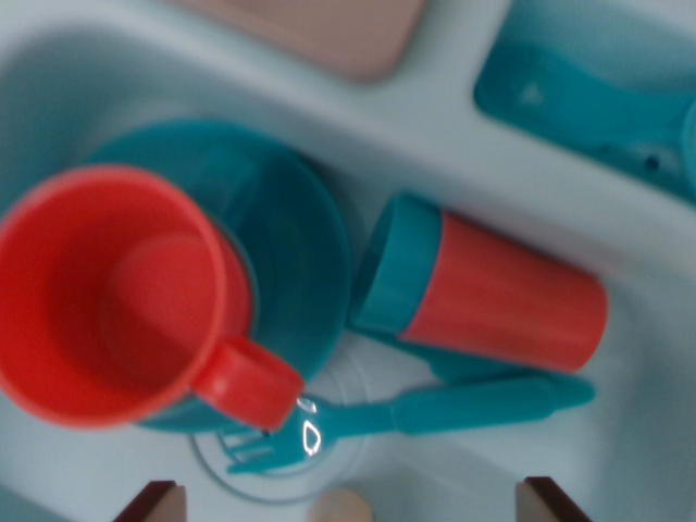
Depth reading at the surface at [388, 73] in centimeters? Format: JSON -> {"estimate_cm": 15.5}
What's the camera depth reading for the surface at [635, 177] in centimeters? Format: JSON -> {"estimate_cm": 17.6}
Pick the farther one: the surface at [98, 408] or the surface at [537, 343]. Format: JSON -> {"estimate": "surface at [537, 343]"}
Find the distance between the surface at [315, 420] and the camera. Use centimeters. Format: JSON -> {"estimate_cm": 22.1}
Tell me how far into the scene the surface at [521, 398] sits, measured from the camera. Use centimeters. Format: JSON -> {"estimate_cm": 21.5}
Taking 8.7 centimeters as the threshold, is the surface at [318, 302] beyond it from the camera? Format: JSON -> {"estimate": true}
